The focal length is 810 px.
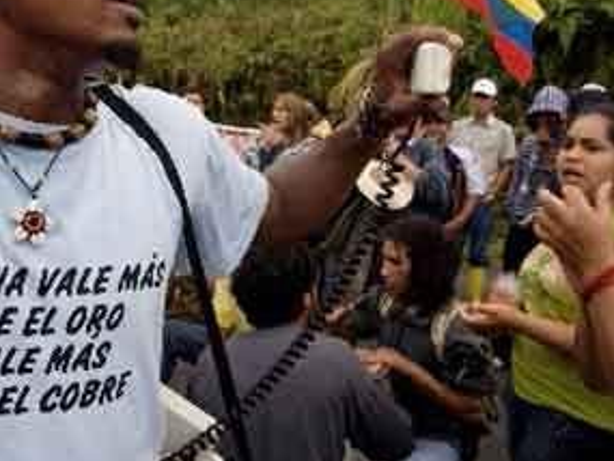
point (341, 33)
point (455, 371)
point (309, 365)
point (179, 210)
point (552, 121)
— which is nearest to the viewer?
point (179, 210)

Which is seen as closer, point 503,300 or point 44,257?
point 44,257

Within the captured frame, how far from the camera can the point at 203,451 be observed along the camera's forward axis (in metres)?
2.02

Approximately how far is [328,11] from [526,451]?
14.5m

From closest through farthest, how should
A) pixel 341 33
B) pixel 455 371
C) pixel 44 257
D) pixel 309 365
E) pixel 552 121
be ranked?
pixel 44 257 → pixel 309 365 → pixel 455 371 → pixel 552 121 → pixel 341 33

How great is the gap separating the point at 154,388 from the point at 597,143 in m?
2.02

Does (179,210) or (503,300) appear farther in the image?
(503,300)

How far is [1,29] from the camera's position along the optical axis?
51.4 inches

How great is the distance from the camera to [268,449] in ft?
8.81

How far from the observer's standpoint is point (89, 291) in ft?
4.09

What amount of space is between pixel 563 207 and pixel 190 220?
0.81 m

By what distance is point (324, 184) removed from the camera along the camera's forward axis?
1.81 m

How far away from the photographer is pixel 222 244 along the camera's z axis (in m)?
1.61

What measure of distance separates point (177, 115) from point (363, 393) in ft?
4.80

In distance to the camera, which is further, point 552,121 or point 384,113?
point 552,121

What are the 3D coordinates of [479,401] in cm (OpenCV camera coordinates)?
(70, 70, 353)

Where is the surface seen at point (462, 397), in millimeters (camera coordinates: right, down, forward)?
(625, 678, 3481)

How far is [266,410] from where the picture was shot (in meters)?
2.68

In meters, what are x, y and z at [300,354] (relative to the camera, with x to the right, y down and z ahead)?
(-0.03, 0.38, 2.56)

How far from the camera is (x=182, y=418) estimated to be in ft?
6.69

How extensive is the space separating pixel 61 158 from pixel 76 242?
0.16 m

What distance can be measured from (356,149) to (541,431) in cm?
136

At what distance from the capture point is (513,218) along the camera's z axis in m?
6.33
